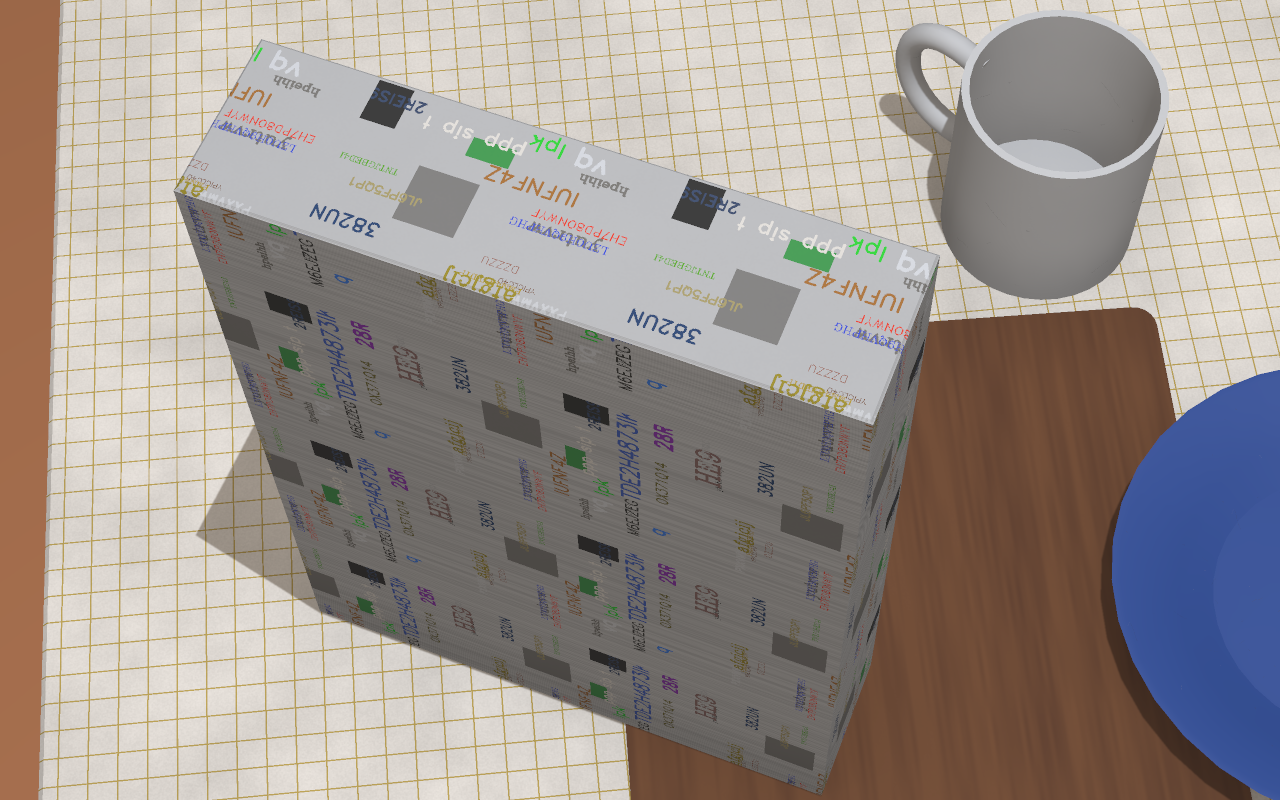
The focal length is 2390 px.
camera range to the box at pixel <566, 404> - 0.650 m.
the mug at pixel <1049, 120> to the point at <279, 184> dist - 0.418 m.
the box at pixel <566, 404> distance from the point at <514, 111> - 0.356 m.
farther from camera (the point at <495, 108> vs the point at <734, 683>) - The point at <495, 108>.
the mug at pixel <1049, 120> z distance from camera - 0.954 m.
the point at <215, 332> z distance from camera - 0.936 m.
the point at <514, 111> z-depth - 0.984 m.
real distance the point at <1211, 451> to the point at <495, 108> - 0.321 m.
